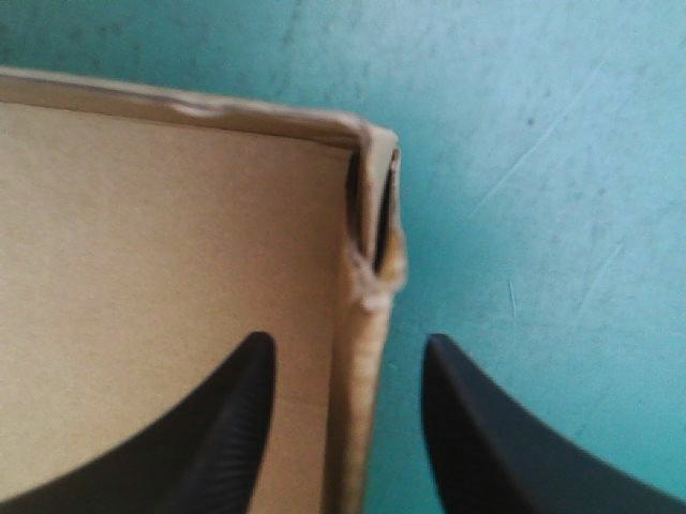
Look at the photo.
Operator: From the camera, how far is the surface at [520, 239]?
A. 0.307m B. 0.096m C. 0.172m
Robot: C.
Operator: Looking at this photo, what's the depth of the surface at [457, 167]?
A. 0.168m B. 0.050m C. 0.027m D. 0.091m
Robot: A.
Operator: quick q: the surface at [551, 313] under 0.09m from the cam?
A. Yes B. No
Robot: B.
